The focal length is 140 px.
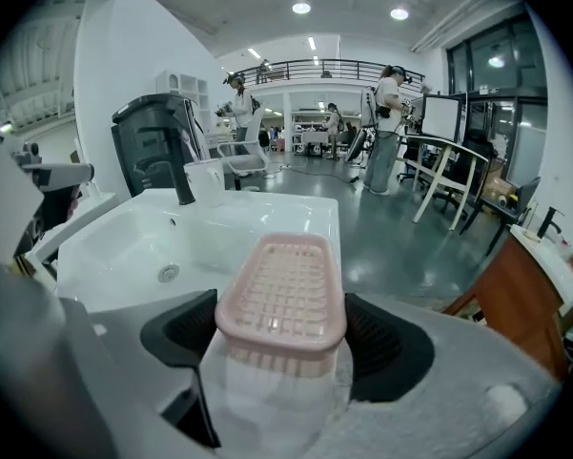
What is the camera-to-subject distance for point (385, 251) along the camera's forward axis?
82.2 centimetres

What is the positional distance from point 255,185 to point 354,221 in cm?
131.0

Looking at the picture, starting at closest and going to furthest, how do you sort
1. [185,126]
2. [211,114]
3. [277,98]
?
[185,126]
[211,114]
[277,98]

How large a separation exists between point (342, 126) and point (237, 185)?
3418 millimetres

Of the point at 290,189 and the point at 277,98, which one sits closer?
the point at 290,189

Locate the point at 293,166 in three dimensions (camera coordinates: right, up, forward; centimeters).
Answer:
(13.9, 124.1, 270.1)

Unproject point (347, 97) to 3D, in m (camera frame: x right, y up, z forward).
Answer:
(2.208, 4.584, 3.775)

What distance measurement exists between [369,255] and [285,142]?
4.939 m

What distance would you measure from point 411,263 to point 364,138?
4.239 ft

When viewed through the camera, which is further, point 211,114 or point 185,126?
point 211,114

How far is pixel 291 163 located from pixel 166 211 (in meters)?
3.004

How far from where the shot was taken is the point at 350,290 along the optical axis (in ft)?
2.072

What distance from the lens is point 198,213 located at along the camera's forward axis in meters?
0.270

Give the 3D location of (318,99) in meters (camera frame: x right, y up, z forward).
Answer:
(1.237, 4.690, 4.101)

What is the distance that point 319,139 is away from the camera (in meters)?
3.393

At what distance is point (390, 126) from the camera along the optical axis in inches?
41.73

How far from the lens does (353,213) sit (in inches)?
47.47

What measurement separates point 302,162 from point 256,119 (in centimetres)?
229.3

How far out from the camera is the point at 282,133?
4503 millimetres

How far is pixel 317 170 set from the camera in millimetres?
2448

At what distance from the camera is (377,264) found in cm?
74.6

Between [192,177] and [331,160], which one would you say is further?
[331,160]

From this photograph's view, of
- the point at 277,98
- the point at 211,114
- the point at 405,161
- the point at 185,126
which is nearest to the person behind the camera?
the point at 185,126
